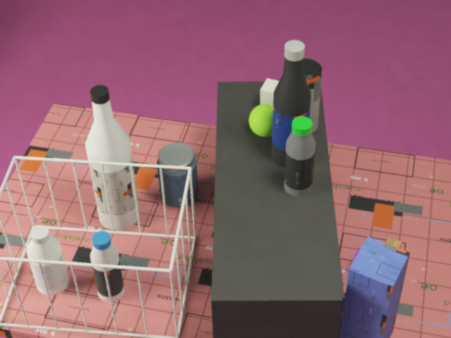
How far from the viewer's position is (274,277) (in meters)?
1.233

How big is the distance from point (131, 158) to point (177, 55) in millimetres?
1870

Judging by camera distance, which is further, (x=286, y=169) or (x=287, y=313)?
(x=286, y=169)

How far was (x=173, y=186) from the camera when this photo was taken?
4.993 ft

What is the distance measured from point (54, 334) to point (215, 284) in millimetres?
323

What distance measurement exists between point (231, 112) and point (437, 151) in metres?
1.541

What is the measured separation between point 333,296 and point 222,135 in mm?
384

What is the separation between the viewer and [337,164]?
1644 millimetres

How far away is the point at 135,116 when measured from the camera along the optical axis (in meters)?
1.756

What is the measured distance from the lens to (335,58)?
3242mm

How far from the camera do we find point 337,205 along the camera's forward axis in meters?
1.565

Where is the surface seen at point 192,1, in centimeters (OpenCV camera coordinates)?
(-14.2, -71.2, 353.6)

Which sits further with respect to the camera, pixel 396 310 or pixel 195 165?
pixel 195 165

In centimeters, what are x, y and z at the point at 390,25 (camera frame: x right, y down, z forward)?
(67.1, -58.5, 338.8)

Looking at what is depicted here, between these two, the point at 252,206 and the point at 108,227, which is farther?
the point at 108,227

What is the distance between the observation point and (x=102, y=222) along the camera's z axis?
1535 millimetres

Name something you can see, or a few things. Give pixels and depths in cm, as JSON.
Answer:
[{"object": "bottle", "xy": [289, 99], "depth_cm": 129.3}]

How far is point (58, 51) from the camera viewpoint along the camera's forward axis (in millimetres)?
3303
